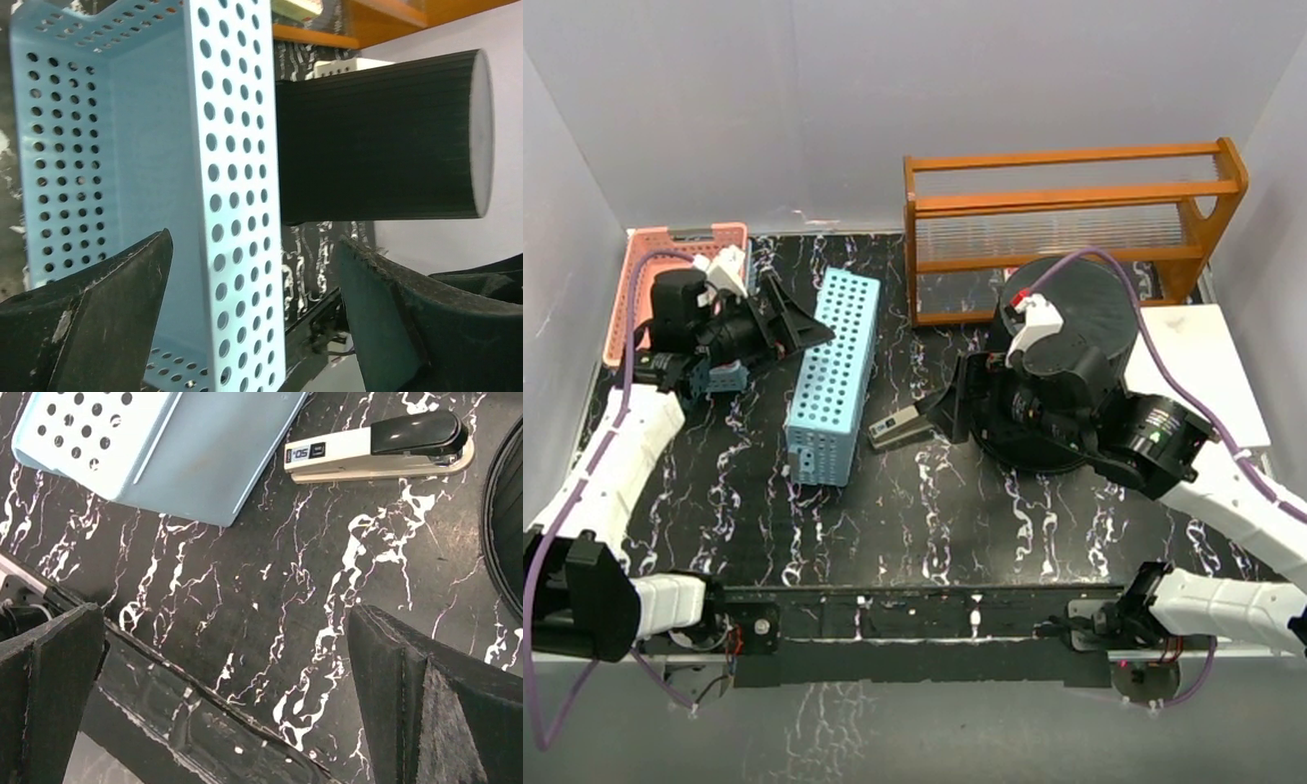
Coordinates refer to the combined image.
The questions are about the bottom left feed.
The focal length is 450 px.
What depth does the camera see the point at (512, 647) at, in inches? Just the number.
13.4
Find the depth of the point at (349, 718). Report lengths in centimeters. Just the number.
39.0
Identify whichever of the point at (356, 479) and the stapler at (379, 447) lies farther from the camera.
point at (356, 479)
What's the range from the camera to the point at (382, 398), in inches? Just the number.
15.1
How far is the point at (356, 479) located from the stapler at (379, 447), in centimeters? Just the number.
6.0
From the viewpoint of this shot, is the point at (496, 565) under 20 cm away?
no
